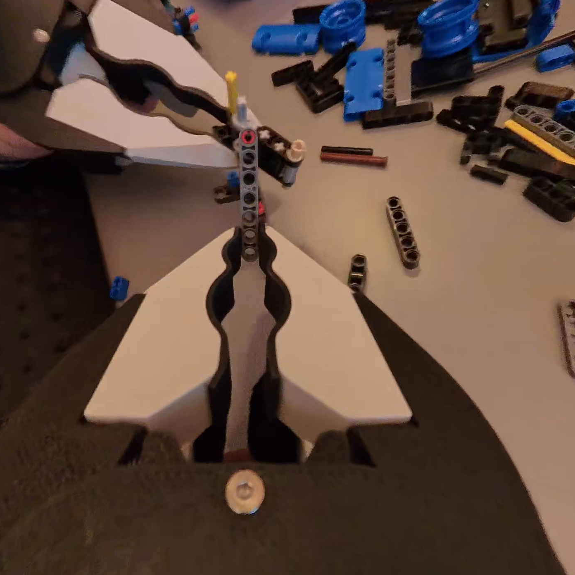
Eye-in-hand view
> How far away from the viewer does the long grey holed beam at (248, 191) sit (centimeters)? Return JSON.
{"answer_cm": 13.3}
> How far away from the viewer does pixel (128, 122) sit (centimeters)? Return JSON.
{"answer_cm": 15.0}
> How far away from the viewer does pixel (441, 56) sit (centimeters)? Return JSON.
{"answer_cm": 20.6}
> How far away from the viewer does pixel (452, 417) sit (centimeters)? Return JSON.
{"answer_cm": 7.0}
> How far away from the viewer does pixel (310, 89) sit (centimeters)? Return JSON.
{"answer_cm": 22.0}
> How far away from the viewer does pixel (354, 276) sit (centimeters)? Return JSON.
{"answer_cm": 17.0}
